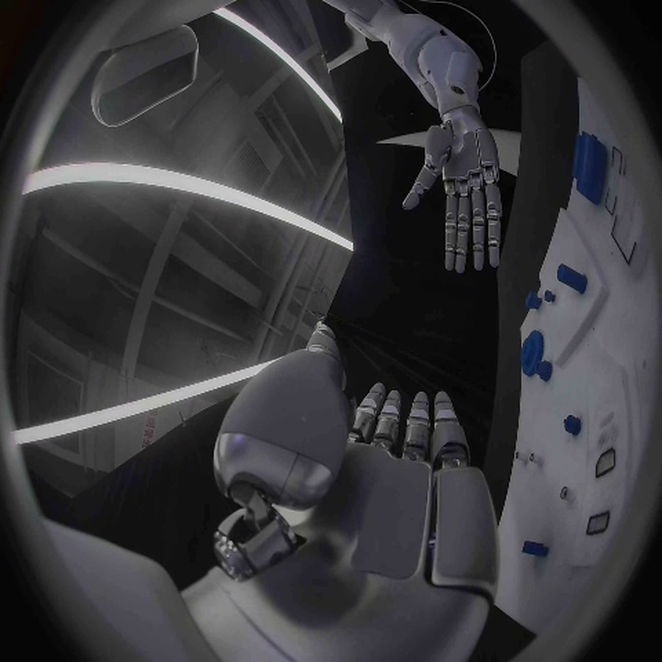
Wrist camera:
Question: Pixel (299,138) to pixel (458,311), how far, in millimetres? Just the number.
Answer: 2754

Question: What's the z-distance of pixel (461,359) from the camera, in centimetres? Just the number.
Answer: 100.6

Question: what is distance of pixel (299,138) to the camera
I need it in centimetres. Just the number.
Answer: 218.9

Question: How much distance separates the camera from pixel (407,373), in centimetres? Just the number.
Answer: 109.8

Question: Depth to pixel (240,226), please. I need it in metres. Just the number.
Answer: 2.135

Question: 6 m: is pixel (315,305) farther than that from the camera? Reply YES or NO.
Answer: NO

